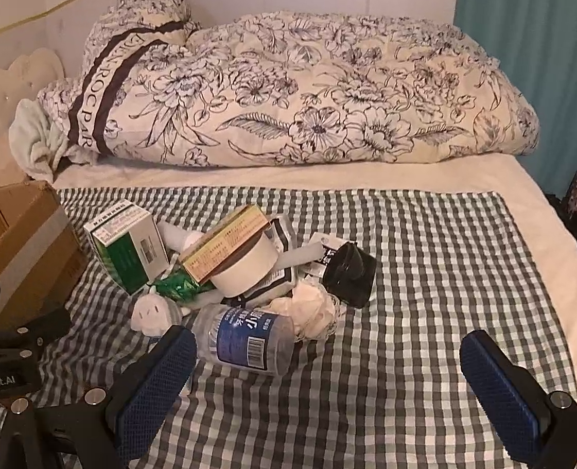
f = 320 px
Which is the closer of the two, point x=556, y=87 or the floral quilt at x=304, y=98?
floral quilt at x=304, y=98
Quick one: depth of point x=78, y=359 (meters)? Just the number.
0.304
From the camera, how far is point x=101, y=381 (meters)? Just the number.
0.285
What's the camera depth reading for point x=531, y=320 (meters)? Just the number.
0.288
